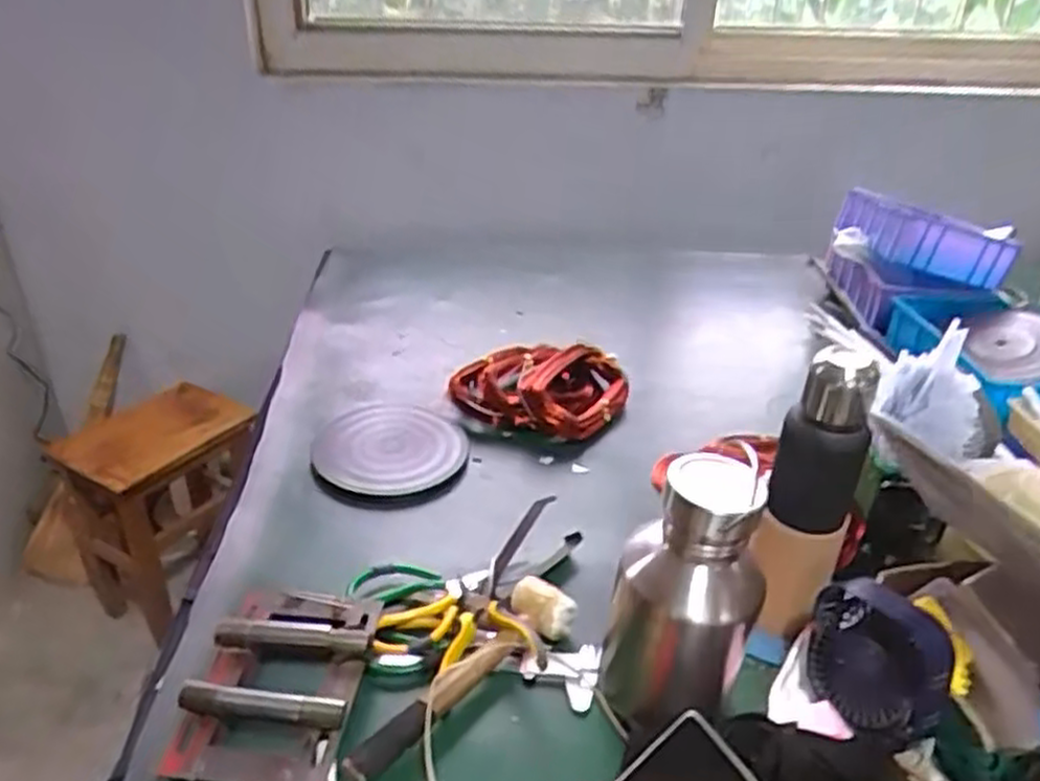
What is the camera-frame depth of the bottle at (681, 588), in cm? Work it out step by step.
Opposite edges: (702, 451), (653, 730)
Real size parallel to the image plane ≈ 23.9 cm
Size in pixels = √((702 - 653)² + (730 - 451)²) = 283 px
Focal length ≈ 800 px
Distance from the camera = focal length · real size / size in pixels = 800 · 23.9 / 283 = 67.6 cm
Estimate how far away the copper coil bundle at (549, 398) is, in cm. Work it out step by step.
Opposite edges: (446, 393), (629, 393)
Real size parallel to the image plane ≈ 25.4 cm
Size in pixels = 629 - 446 = 183 px
Distance from the camera = focal length · real size / size in pixels = 800 · 25.4 / 183 = 111.0 cm
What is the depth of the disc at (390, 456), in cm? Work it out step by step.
Opposite edges: (311, 446), (469, 455)
Real size parallel to the image plane ≈ 20.5 cm
Size in pixels = √((469 - 311)² + (455 - 446)²) = 158 px
Distance from the camera = focal length · real size / size in pixels = 800 · 20.5 / 158 = 103.8 cm
